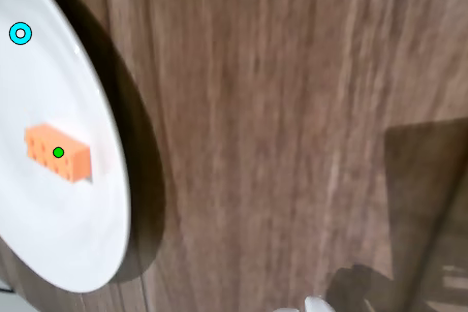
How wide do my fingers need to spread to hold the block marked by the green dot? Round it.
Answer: 2 centimetres
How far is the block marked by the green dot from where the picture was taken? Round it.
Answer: 18 centimetres
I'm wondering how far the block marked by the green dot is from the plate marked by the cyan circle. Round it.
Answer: 7 centimetres
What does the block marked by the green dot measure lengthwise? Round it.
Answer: 4 centimetres
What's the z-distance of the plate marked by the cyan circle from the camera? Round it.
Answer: 19 centimetres
